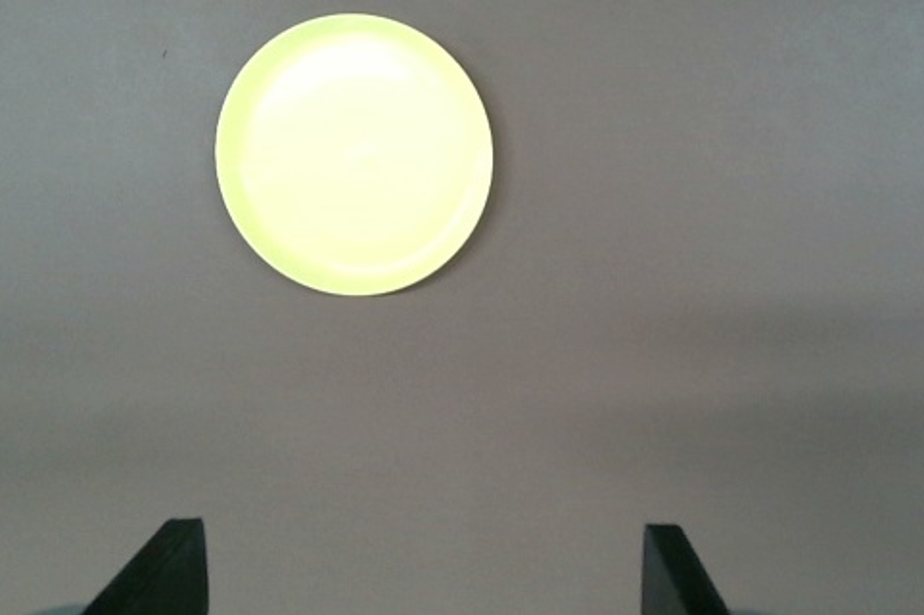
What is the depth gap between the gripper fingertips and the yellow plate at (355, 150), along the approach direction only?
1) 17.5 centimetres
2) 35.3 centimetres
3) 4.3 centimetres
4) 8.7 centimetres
2) 35.3 centimetres
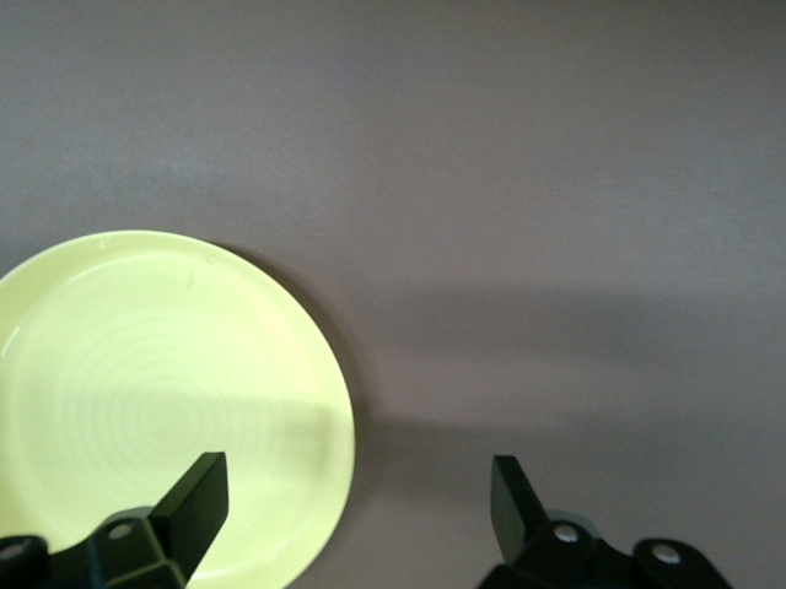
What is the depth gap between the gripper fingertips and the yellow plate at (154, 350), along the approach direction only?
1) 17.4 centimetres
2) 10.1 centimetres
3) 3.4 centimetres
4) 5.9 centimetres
4) 5.9 centimetres
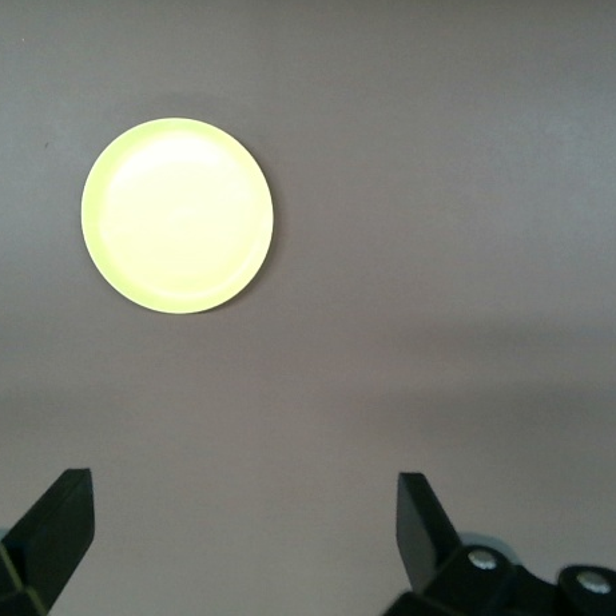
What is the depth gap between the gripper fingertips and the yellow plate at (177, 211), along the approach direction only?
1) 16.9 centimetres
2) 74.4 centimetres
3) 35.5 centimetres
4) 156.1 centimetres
3) 35.5 centimetres
